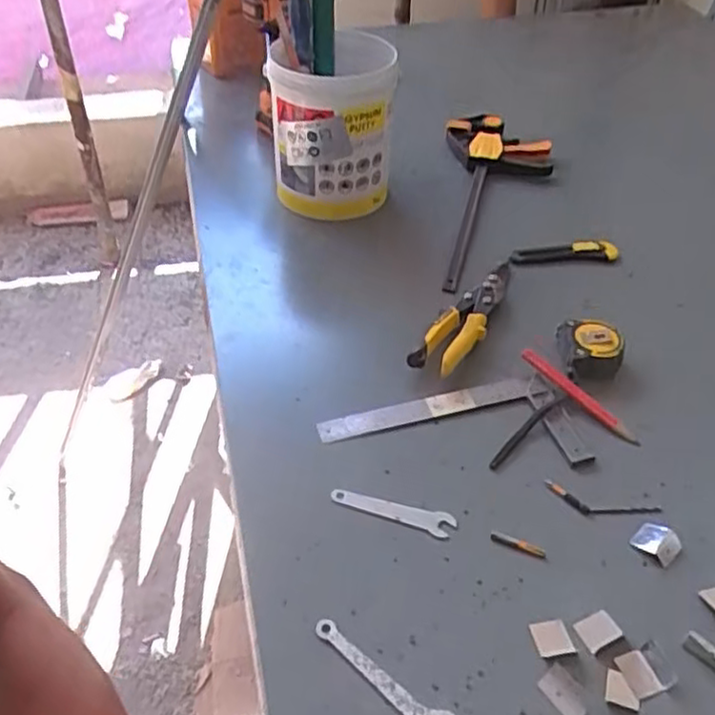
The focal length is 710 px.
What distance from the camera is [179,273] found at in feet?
8.382

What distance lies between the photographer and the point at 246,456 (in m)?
0.705

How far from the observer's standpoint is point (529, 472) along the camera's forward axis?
0.683 m

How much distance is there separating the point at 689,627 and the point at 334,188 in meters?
0.716

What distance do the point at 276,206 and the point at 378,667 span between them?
0.967 meters

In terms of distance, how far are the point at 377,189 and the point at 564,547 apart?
611 mm

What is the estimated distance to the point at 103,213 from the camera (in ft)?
8.949

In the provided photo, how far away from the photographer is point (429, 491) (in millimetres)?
664

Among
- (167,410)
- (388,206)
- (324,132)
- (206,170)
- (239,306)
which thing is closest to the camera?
(239,306)

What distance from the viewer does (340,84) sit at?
103.7 cm

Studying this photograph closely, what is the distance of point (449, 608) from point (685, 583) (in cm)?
20.4

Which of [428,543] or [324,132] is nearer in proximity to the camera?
[428,543]

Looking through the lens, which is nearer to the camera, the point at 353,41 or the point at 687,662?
the point at 687,662

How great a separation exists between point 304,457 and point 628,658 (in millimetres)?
337

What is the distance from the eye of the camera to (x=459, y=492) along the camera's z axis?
668 mm

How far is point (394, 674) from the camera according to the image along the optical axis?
21.37 inches

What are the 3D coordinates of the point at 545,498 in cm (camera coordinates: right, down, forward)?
(17.8, 13.3, 66.5)

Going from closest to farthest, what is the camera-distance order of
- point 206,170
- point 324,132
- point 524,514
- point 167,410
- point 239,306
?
point 524,514, point 239,306, point 324,132, point 206,170, point 167,410

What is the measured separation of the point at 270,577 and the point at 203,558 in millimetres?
1119

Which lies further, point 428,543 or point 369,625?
point 428,543

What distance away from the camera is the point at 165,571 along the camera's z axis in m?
1.628

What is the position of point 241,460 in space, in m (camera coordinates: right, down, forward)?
(-0.115, 0.102, 0.700)

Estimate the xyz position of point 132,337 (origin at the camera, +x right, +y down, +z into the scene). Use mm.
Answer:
(-745, -68, 2347)
